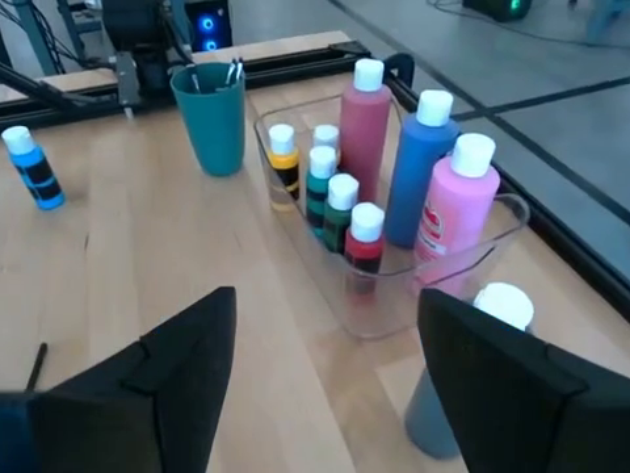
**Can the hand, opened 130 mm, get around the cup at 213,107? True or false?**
True.

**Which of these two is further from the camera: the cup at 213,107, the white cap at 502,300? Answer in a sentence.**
Of the cup at 213,107 and the white cap at 502,300, the camera is farther from the cup.

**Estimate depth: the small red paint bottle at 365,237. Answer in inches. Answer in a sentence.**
The estimated depth of the small red paint bottle at 365,237 from the camera is 14.0 in.

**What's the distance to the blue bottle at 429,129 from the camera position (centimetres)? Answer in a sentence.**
The blue bottle at 429,129 sits 36.6 cm from the camera.

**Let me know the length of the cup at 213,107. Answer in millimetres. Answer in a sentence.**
Taking its longest dimension, the cup at 213,107 measures about 138 mm.

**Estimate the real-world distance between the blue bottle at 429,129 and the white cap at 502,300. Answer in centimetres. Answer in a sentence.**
The vector from the blue bottle at 429,129 to the white cap at 502,300 has a length of 19.3 cm.

